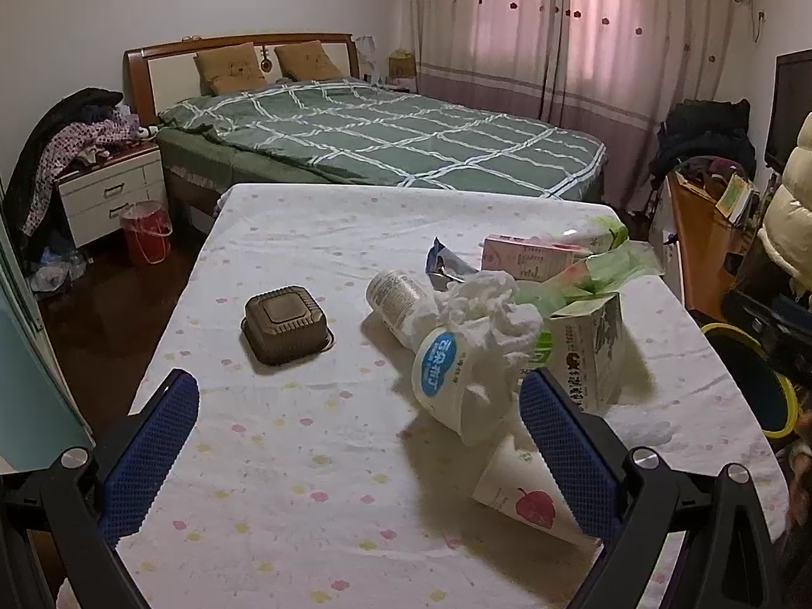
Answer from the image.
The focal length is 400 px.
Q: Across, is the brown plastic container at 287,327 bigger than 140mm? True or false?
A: False.
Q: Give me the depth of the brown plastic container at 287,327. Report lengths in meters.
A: 0.316m.
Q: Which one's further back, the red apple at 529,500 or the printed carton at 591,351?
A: The printed carton.
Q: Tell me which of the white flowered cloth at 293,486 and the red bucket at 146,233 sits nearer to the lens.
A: The white flowered cloth.
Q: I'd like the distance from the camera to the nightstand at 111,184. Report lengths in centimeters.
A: 166.0cm.
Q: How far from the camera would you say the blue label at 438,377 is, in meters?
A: 0.237m.
